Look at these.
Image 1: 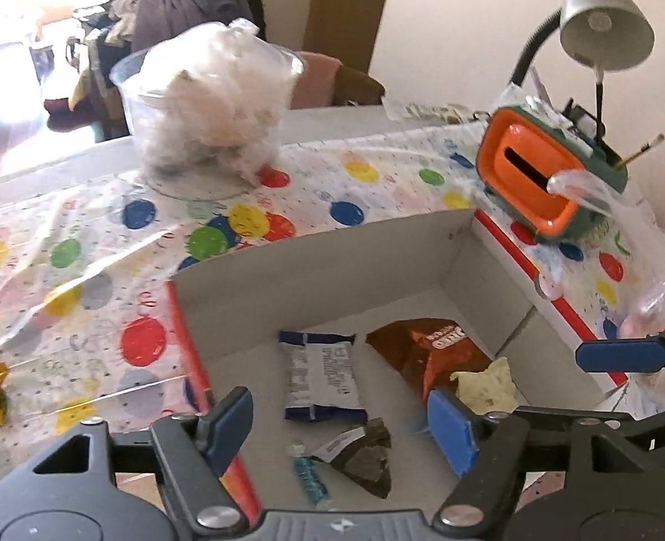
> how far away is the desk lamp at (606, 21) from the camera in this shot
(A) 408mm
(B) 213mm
(A)
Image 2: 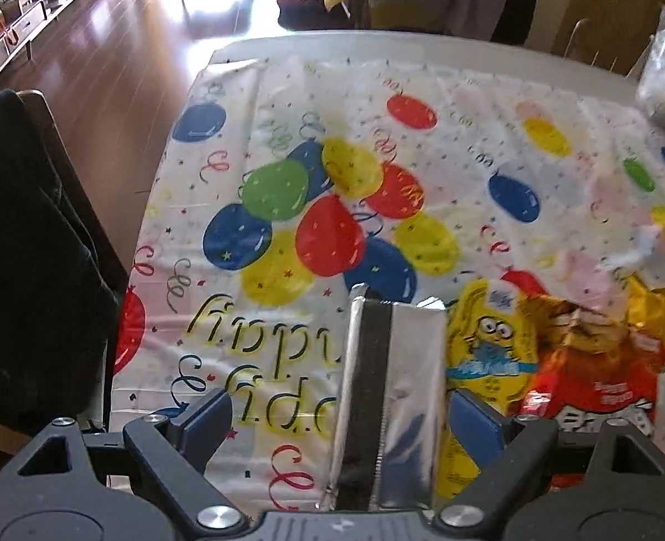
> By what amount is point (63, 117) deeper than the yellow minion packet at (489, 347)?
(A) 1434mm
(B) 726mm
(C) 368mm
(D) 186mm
(A)
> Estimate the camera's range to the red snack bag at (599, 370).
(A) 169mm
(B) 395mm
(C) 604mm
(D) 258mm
(A)
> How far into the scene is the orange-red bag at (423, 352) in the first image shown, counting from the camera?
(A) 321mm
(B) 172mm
(A)
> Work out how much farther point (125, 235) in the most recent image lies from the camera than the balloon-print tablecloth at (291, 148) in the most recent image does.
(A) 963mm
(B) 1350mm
(A)
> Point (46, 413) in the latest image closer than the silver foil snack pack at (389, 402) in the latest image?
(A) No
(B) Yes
(A)
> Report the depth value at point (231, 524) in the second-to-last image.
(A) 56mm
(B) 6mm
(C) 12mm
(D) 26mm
(A)
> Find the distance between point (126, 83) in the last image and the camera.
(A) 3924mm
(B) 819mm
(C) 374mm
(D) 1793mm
(D)
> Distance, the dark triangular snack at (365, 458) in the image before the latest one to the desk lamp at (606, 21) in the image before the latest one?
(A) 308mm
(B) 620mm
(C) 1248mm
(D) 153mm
(B)
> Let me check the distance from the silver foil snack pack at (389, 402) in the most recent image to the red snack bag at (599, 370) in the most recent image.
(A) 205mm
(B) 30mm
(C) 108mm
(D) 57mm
(C)
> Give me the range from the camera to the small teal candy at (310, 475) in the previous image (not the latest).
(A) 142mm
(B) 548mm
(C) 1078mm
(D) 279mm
(D)
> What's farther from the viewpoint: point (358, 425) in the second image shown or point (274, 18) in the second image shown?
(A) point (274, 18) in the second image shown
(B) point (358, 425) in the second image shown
(A)
